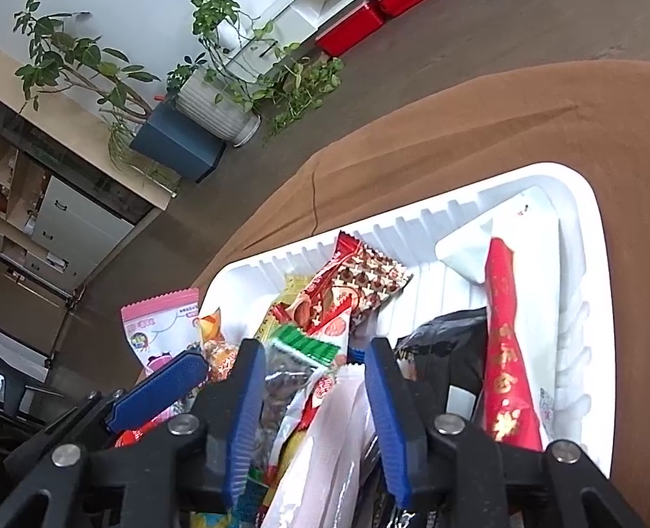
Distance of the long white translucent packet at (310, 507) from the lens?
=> 0.109 m
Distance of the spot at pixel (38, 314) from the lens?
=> 4.076 m
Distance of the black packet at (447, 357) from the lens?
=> 0.133 m
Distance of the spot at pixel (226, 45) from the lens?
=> 1.696 m
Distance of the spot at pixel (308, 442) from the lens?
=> 0.126 m
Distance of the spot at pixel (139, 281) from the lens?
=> 2.417 m
